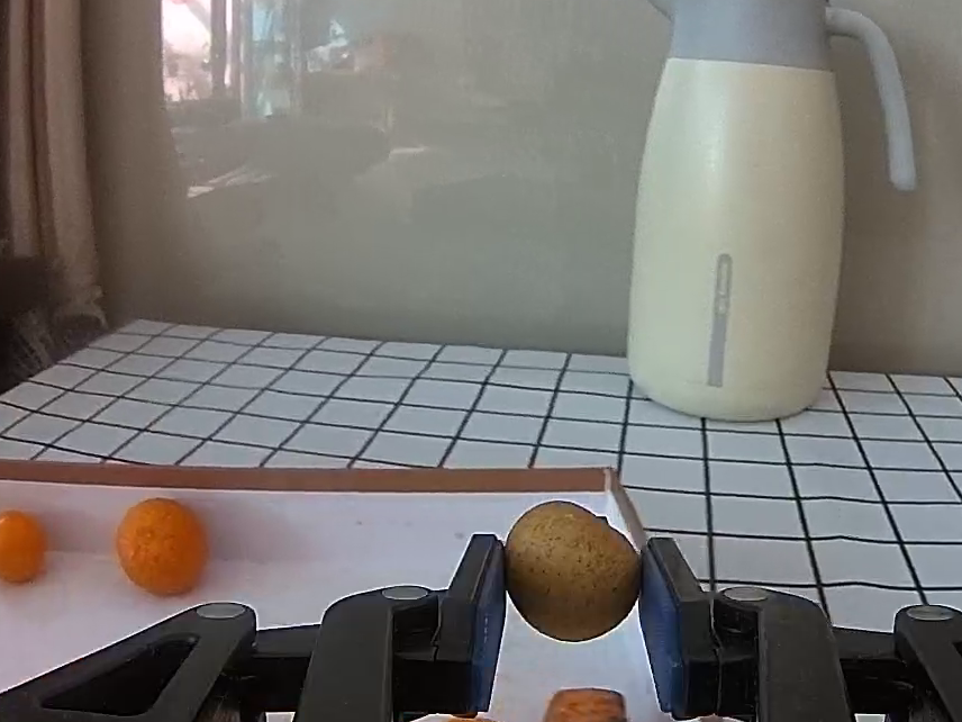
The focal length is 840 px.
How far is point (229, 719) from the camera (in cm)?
8.0
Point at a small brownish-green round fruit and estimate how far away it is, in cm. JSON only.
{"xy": [571, 565], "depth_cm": 13.7}
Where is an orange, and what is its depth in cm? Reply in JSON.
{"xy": [159, 544], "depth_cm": 29.7}
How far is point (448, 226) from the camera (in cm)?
63.6
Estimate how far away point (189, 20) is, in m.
0.610
